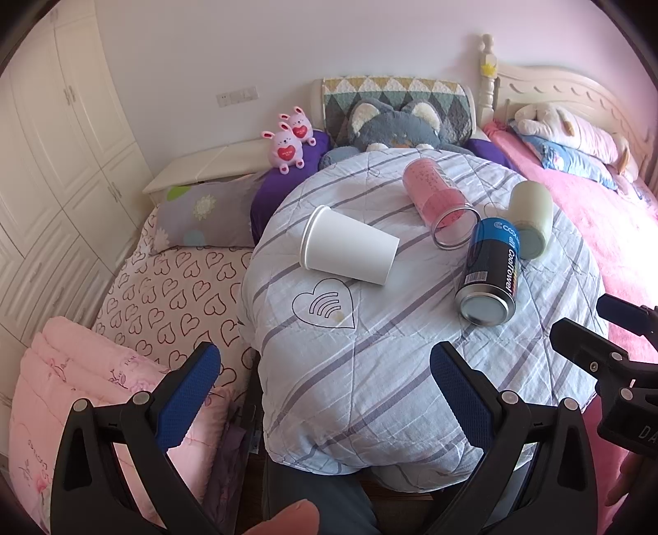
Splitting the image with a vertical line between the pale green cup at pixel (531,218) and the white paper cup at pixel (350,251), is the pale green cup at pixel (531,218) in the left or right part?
Right
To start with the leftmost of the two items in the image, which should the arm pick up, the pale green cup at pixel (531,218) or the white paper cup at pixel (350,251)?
The white paper cup
